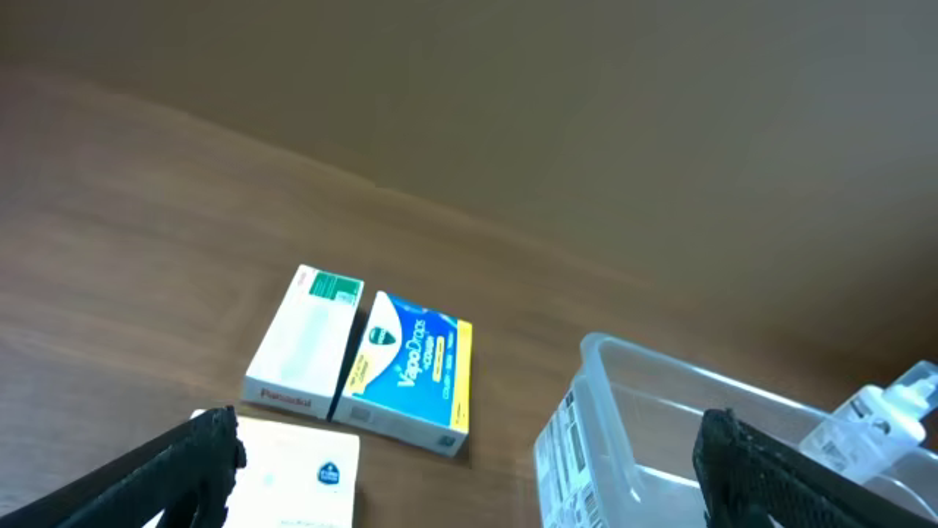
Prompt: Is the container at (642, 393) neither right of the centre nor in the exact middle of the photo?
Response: no

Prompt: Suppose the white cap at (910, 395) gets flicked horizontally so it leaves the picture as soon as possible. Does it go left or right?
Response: right

